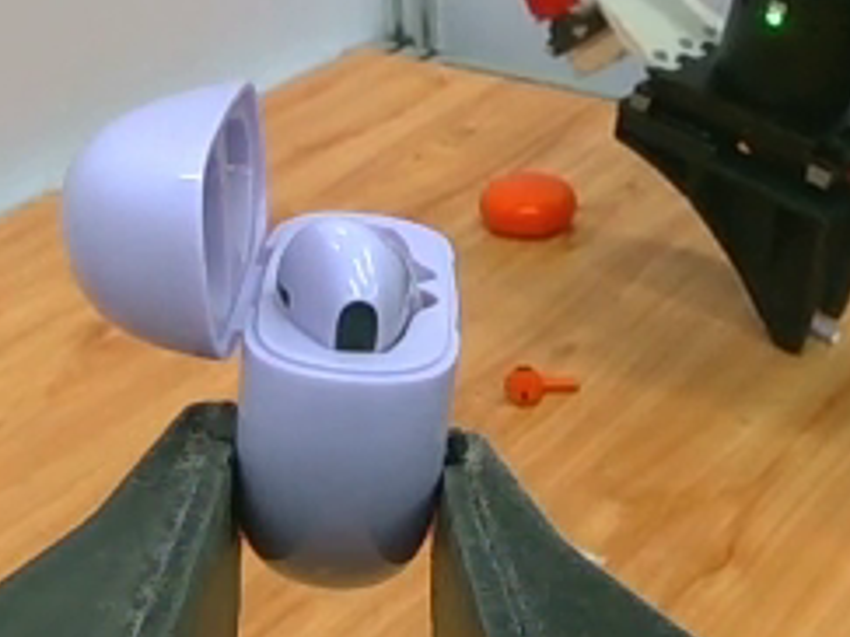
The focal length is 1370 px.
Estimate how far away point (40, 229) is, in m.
0.745
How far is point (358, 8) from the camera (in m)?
1.010
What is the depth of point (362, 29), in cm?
101.9
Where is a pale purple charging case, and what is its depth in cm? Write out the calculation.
Location: (341, 432)
Edges: (159, 104), (428, 513)
Span in pixels = √((428 − 159)² + (513 − 104)²) = 490 px
Real span ≈ 4.7 cm
Distance = focal length × real span / span in pixels = 1370 × 4.7 / 490 = 13.1 cm
